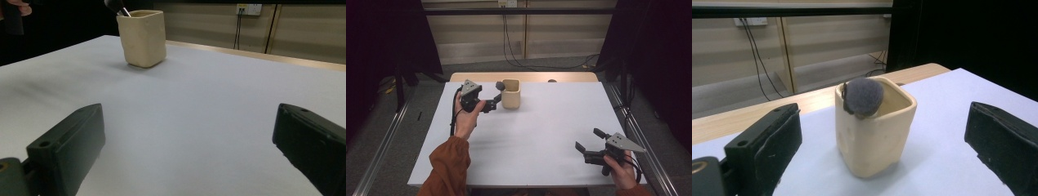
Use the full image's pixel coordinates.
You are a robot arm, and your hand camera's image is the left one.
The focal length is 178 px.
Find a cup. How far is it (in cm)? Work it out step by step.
Position in the image: (143, 38)
Edges: (120, 41), (165, 36)
Size in pixels = sqrt((165 - 120)**2 + (41 - 36)**2) = 45 px
Physical size ~ 9.8 cm
Distance from the camera = focal length * physical size / size in pixels = 178 * 9.8 / 45 = 38.8 cm
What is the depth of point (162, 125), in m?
0.24
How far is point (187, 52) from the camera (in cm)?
46.9
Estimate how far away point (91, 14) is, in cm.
85.2
